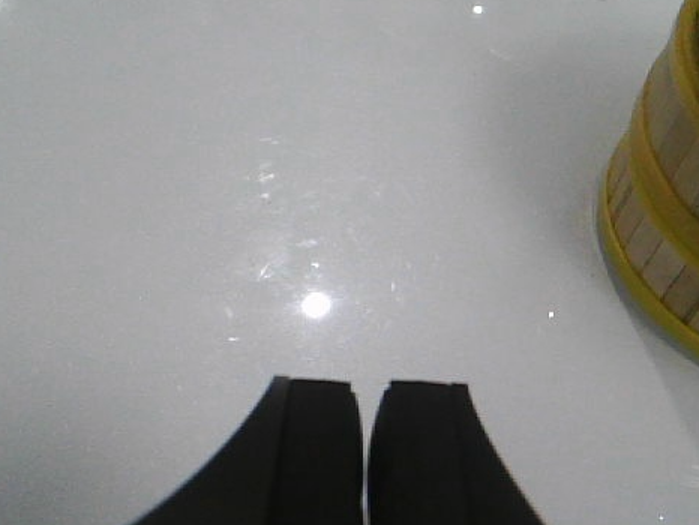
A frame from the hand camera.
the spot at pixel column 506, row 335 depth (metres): 0.400
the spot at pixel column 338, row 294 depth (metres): 0.411
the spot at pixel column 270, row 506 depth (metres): 0.082
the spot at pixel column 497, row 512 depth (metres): 0.084
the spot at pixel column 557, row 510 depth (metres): 0.348
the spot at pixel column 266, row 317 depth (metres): 0.401
